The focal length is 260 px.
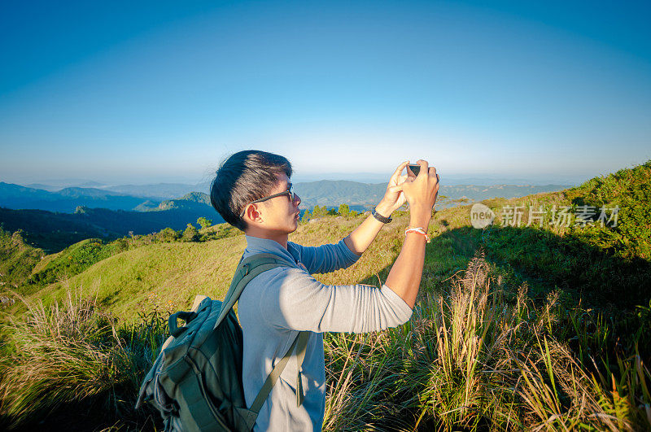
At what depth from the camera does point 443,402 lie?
80.0 inches

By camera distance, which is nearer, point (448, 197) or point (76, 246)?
point (448, 197)

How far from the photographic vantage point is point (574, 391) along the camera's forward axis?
4.42 feet

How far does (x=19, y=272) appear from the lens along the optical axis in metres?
30.6

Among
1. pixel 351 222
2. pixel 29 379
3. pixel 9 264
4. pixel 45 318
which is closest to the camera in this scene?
pixel 29 379

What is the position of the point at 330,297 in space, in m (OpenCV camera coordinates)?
(0.02, 0.32, 1.00)

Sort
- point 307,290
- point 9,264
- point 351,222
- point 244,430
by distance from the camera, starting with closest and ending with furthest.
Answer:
1. point 307,290
2. point 244,430
3. point 351,222
4. point 9,264

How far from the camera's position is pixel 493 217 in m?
9.69

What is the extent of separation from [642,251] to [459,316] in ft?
18.8

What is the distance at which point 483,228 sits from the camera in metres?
9.46

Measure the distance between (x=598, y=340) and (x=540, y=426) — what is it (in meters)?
1.52

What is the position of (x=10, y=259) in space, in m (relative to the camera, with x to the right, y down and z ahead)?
(-45.65, 6.36, 37.09)

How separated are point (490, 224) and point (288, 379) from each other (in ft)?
33.9

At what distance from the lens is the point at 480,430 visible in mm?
1945

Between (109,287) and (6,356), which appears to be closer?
(6,356)

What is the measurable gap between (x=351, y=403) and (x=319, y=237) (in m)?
12.5

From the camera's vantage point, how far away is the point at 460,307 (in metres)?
2.09

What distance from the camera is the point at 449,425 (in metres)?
1.95

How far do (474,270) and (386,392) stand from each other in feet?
4.72

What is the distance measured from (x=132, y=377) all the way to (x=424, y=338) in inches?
130

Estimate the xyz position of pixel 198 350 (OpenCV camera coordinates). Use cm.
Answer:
(-57, 61, 116)

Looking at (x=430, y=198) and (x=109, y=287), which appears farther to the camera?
(x=109, y=287)

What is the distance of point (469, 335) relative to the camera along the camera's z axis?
205cm
